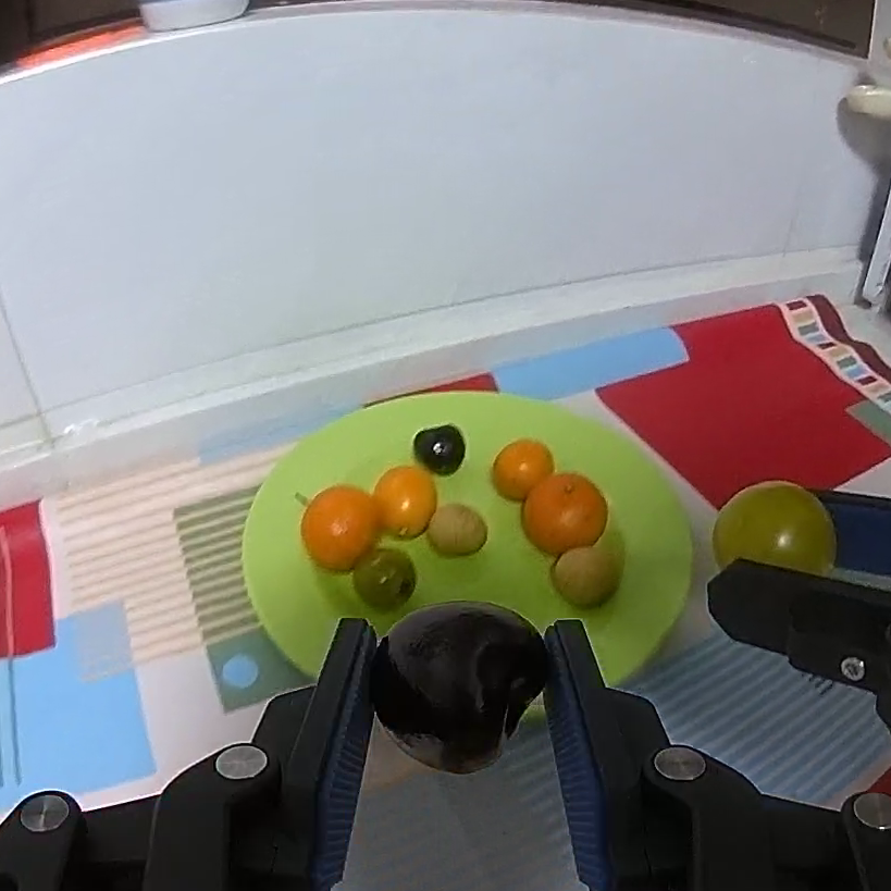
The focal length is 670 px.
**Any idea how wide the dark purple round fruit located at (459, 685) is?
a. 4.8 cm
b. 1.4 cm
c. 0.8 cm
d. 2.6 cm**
d.

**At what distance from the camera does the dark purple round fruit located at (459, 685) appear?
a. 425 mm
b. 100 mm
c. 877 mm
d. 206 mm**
b.

